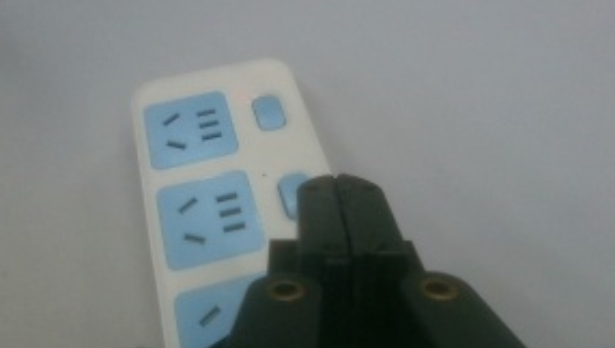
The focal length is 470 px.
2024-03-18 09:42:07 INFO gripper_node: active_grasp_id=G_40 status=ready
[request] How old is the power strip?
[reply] I can't tell its age from the photo.
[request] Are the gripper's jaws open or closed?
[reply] Closed
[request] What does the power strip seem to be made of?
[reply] Hard plastic
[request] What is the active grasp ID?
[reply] The active grasp ID is G_40.
[request] I'm trying to figure out how much farther back pixel x=20, y=263 is than pixel x=173, y=286. Any idea in m?
[reply] 0.033 m.
